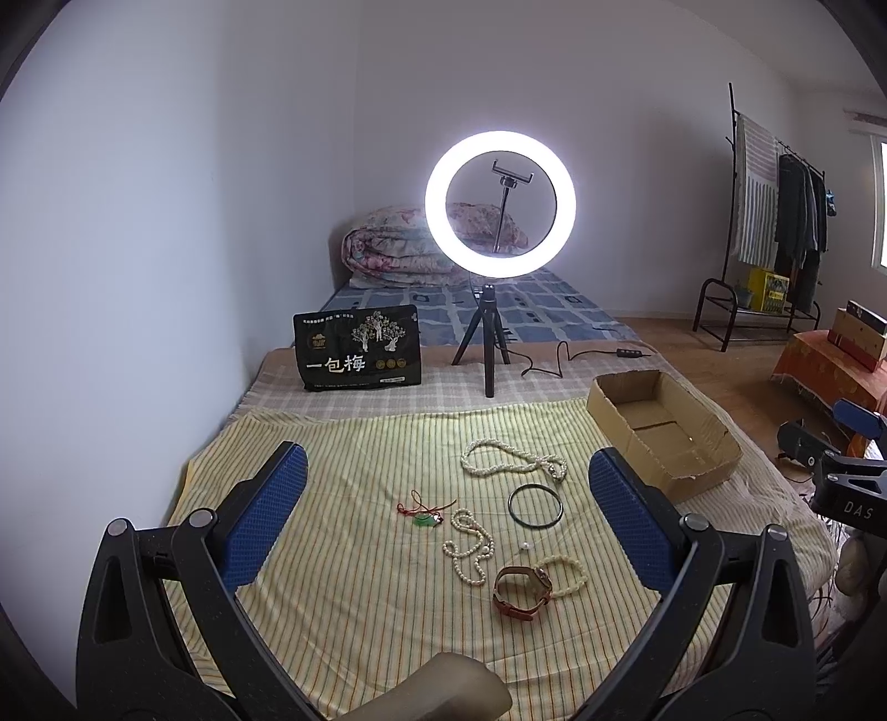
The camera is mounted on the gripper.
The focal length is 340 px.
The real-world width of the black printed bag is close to 15 centimeters.
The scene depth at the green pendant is 37 centimeters.
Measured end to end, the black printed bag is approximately 23 centimeters.
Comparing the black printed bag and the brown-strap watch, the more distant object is the black printed bag.
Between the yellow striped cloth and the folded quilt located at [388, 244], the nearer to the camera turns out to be the yellow striped cloth.
